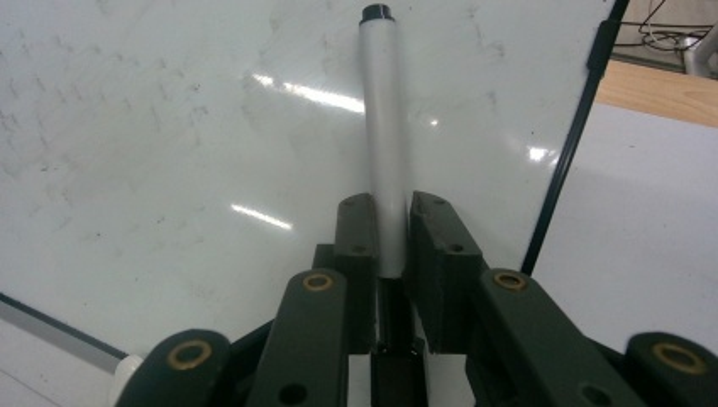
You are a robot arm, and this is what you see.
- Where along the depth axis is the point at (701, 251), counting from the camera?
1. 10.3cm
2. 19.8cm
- 2. 19.8cm
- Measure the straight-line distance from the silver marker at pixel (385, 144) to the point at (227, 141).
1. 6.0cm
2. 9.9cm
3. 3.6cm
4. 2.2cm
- 1. 6.0cm
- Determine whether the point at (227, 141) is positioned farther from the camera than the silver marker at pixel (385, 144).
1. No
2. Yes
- 2. Yes
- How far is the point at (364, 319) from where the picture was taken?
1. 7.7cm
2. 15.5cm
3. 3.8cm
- 1. 7.7cm
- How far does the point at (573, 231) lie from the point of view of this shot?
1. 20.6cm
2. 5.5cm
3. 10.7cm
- 1. 20.6cm
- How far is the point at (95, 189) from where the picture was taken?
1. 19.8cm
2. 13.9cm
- 2. 13.9cm
